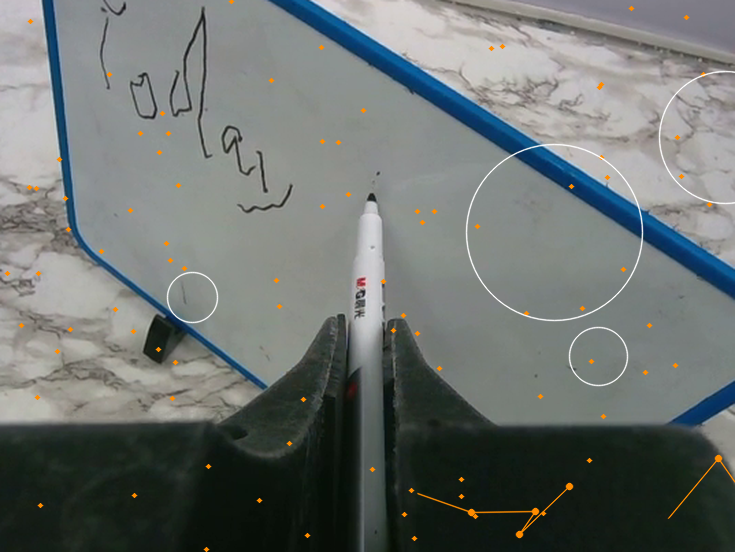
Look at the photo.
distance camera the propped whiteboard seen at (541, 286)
approx. 17.6 cm
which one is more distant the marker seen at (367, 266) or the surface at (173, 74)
the surface at (173, 74)
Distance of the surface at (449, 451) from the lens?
approx. 3.3 cm
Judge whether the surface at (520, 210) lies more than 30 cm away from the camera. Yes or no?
no
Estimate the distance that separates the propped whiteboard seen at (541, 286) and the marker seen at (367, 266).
approx. 6.0 cm
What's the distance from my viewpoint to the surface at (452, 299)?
approx. 19.9 cm
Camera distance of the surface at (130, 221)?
approx. 28.4 cm
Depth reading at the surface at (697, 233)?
approx. 43.3 cm
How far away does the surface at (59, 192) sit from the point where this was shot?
approx. 36.7 cm
